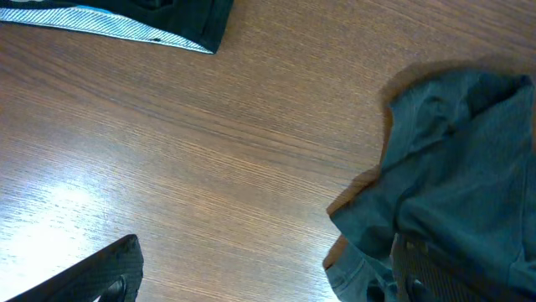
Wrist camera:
<question>Quick one: lateral offset from the jaws to the garment at (450, 195)?</question>
<answer>Right by 7.4 inches</answer>
<question>Is the gripper going to be short of the garment at (450, 195) even after moving 3 inches in the direction it points?</question>
<answer>Yes</answer>
